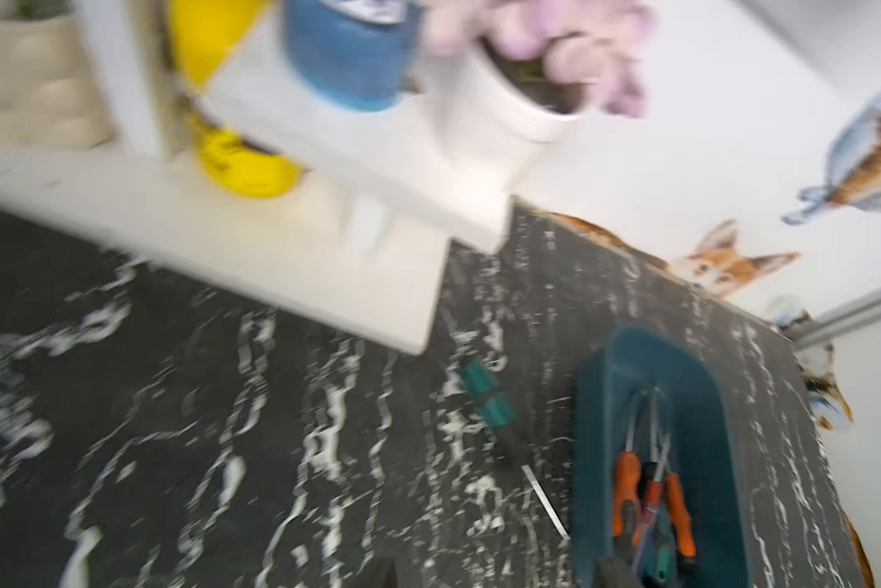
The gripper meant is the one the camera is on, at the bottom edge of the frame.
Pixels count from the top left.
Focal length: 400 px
Which way is the teal-handled screwdriver near (480,381), left or right of the gripper jaws?

Left.

How far must the jaws travel forward to reach the level of the teal-handled screwdriver near (480,381) (inches)?

10.1 inches.

